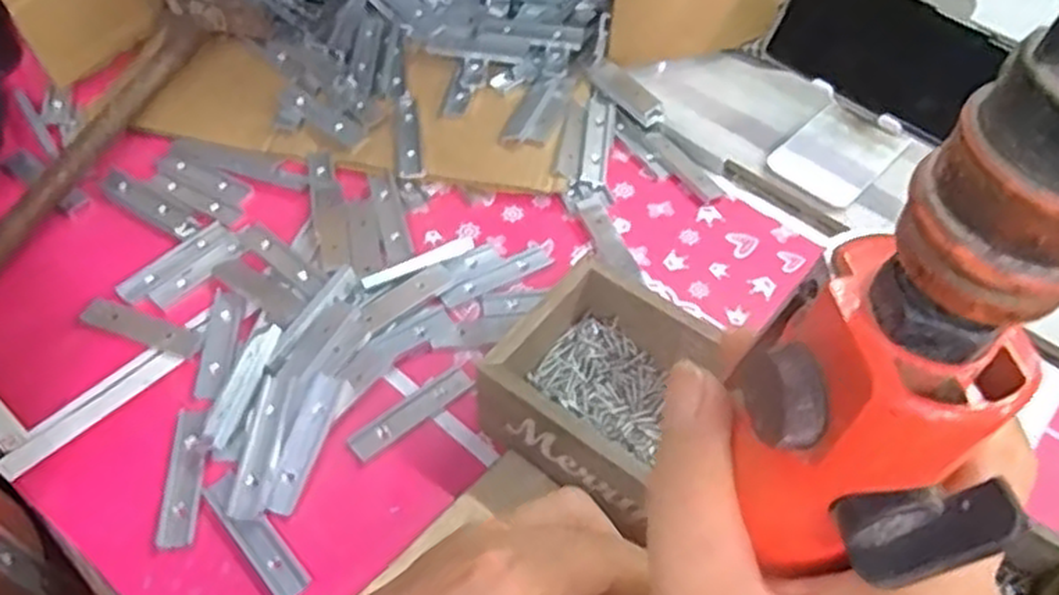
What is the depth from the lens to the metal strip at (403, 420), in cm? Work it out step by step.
Opposite edges: (352, 452), (467, 375)
True span across the view ≈ 7.9 cm
Span in pixels = √((467 - 352)² + (452 - 375)²) = 138 px
Focal length ≈ 810 px
Distance from the camera = focal length · true span / span in pixels = 810 · 7.9 / 138 = 46.4 cm
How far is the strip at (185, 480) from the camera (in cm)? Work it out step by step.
Opposite edges: (196, 409), (171, 549)
True span across the view ≈ 7.6 cm
Span in pixels = √((196 - 171)² + (549 - 409)²) = 142 px
Distance from the camera = focal length · true span / span in pixels = 810 · 7.6 / 142 = 43.4 cm
